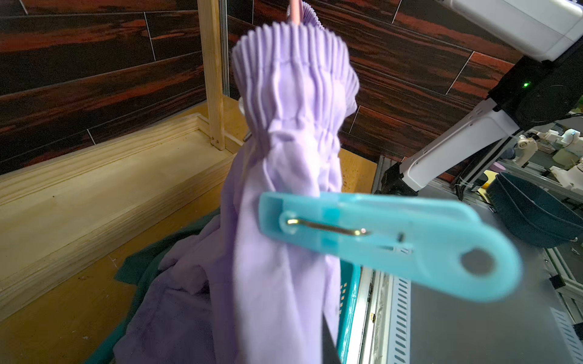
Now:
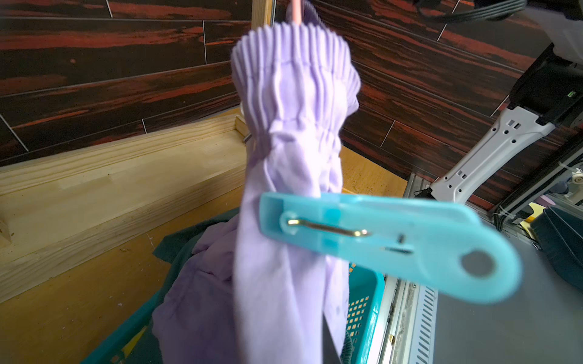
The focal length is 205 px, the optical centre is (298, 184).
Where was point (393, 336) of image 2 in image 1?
[373, 314]
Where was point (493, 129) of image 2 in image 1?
moved
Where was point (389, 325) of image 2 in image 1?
[369, 304]
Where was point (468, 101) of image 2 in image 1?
[424, 81]
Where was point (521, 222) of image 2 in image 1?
[478, 189]
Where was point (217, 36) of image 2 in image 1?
[164, 29]
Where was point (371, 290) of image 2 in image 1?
[348, 276]
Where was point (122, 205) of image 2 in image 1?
[74, 229]
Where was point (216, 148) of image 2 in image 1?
[179, 152]
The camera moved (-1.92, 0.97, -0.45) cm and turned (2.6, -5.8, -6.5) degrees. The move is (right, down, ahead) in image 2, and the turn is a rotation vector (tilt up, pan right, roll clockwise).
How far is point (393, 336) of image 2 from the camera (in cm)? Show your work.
In image 1: (373, 314)
Lens distortion: small, but non-square pixels can throw off triangulation
Depth ≈ 37.4 cm
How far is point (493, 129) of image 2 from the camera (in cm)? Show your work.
In image 1: it moved, so can't triangulate
Depth ≈ 36.8 cm
